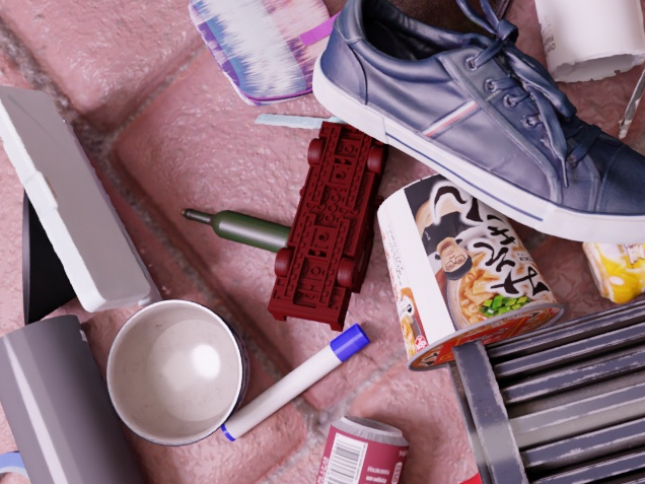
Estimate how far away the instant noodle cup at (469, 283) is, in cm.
70.5
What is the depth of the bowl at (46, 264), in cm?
79.2
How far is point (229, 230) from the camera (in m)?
0.776
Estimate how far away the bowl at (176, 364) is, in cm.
76.5
